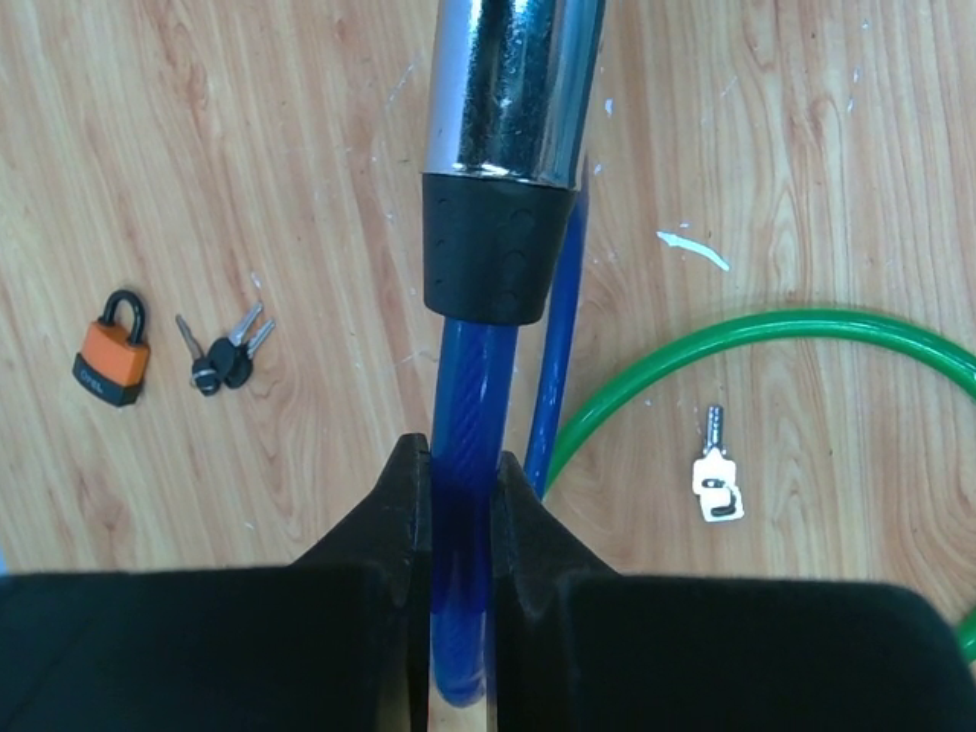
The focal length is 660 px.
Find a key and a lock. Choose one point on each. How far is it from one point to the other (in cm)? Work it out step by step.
Key: at (719, 494), depth ≈ 30.3 cm
Lock: at (112, 357), depth ≈ 41.9 cm
Offset in the image plane ≈ 35.1 cm
Depth offset = 41.9 - 30.3 = 11.6 cm
Distance = sqrt(offset in the image plane^2 + depth offset^2) = sqrt(35.1^2 + 11.6^2) = 37.0 cm
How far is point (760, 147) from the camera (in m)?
0.266
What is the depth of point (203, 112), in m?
0.368
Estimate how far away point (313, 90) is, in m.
0.338
